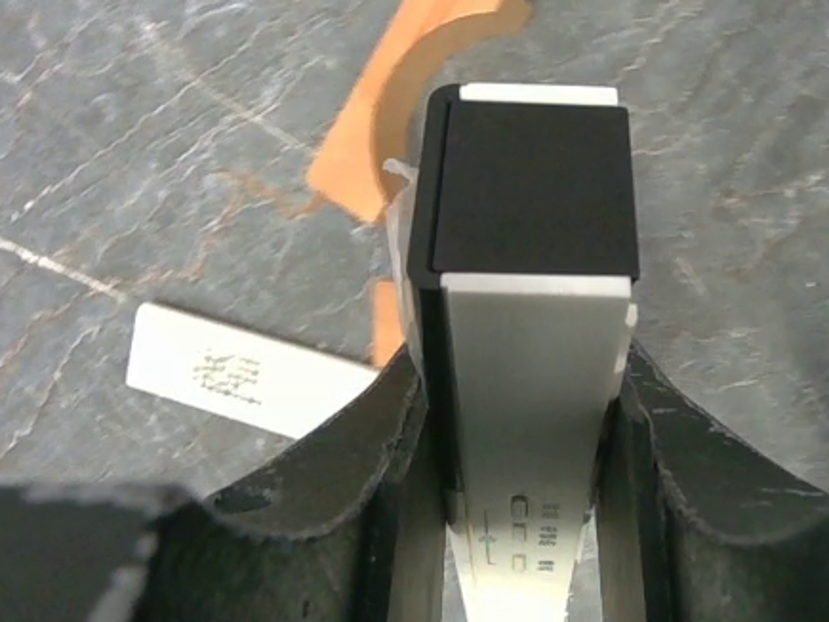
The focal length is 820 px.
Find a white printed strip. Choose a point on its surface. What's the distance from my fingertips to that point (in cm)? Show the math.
Where the fingertips would meet: at (524, 344), depth ≈ 14.9 cm
White printed strip: at (212, 367), depth ≈ 26.4 cm
Ahead = object depth − fingertip depth = 26.4 − 14.9 = 11.5 cm
Right of the fingertips ≈ -10.3 cm
Down from the fingertips ≈ 2.3 cm
Distance = √(ahead² + right² + down²) = √(11.5² + (-10.3)² + 2.3²) = 15.6 cm
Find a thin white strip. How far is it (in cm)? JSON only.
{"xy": [593, 96], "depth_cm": 9.5}
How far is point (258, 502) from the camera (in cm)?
7.2
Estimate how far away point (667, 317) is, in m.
0.23
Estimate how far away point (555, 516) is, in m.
0.13
